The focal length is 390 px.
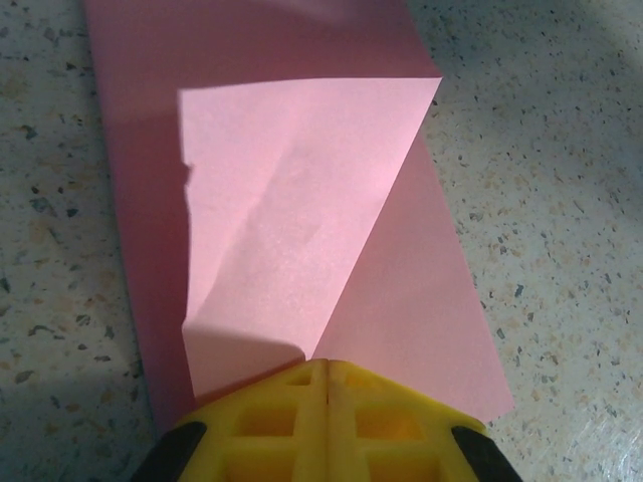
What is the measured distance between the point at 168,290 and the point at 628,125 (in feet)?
0.73

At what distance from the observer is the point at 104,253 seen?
0.09 metres

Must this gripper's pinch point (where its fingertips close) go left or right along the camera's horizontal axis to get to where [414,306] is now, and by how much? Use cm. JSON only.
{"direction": "right", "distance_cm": 2.5}

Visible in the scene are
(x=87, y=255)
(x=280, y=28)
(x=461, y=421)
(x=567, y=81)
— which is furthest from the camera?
(x=567, y=81)

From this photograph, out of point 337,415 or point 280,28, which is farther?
point 280,28

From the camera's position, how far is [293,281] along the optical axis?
9.5 centimetres

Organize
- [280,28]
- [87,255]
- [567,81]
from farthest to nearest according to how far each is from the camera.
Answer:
[567,81]
[280,28]
[87,255]

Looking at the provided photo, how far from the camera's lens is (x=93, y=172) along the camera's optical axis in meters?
0.09

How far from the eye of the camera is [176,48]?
4.16 inches

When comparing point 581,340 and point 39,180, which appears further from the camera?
point 581,340

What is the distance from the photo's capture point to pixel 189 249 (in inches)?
3.50

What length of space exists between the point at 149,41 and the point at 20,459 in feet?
0.33

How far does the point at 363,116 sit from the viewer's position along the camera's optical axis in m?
0.11

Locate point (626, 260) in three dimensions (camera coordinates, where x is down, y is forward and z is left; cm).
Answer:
(0.8, 15.8, -12.4)

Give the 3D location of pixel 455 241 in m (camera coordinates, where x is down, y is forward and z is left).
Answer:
(0.000, 0.126, -0.043)

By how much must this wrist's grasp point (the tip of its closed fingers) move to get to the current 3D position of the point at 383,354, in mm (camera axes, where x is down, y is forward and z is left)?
(-3, 12, -15)

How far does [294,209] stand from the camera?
3.82 inches

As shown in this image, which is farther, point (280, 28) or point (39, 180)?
point (280, 28)

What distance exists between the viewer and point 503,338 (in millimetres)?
123

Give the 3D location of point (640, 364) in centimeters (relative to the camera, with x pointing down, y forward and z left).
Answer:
(4.6, 14.3, -11.8)

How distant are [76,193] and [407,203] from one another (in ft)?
0.29

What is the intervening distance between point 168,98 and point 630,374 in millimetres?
177

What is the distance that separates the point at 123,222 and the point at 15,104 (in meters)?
0.04

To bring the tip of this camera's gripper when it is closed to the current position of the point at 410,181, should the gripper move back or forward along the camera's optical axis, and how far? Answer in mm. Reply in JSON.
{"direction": "forward", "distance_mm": 33}

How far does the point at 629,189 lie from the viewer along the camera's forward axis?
6.84 inches

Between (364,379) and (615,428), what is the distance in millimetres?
107

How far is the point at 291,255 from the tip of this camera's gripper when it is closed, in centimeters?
3.2
